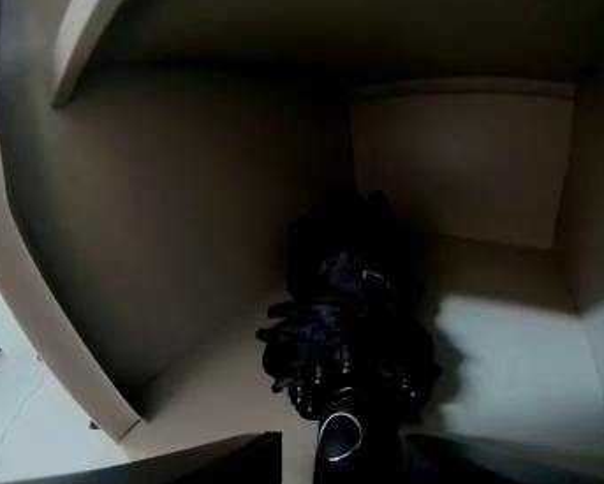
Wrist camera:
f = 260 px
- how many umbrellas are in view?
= just one
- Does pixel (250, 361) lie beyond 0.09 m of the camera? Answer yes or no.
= yes
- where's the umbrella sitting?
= It's inside the beige compartment, between the gripper's fingers.
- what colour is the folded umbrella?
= black or very dark navy
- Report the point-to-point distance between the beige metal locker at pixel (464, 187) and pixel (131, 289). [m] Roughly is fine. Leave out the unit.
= 0.37
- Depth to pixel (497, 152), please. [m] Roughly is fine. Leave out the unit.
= 0.28
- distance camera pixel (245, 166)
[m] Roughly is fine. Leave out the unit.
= 0.23
